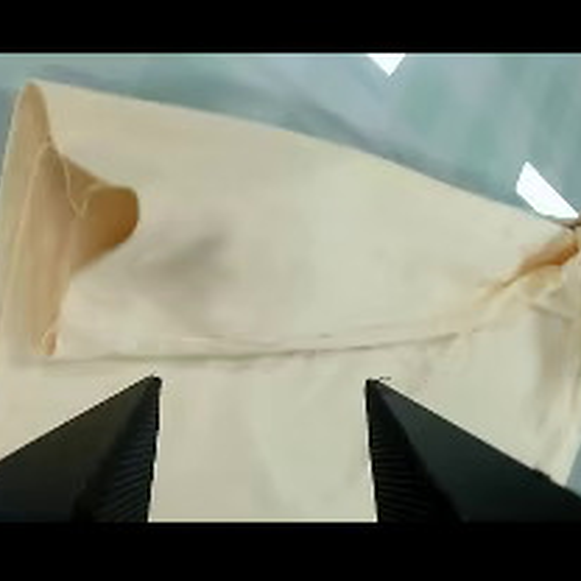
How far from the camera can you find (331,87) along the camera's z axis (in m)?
0.339

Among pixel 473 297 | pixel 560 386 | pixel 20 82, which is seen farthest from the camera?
pixel 560 386

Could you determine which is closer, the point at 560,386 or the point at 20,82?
the point at 20,82

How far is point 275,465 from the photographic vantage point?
0.374 m

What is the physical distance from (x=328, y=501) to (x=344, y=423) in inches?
2.00

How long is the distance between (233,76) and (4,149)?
0.107 meters

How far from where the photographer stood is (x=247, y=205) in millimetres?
314

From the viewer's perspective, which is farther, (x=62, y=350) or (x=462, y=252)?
(x=462, y=252)

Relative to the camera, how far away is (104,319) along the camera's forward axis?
276mm

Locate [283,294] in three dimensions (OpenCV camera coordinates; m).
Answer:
(-0.004, 0.002, 0.346)

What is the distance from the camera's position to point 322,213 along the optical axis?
352 mm

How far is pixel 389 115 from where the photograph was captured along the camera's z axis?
1.236 feet

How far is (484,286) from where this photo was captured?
1.624 feet

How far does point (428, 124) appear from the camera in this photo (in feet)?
1.324

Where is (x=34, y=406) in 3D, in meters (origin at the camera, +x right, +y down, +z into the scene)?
(-0.101, 0.046, 0.262)

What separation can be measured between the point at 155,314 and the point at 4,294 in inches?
2.68

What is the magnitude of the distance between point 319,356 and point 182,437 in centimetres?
9.8

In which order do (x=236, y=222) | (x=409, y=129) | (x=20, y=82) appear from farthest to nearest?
(x=409, y=129)
(x=236, y=222)
(x=20, y=82)

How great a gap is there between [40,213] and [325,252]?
16.0 cm

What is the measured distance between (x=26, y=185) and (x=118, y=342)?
77 mm

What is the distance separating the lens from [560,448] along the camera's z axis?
652mm

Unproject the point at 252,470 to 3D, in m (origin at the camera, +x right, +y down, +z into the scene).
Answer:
(-0.020, 0.097, 0.361)

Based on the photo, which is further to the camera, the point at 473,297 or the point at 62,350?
the point at 473,297
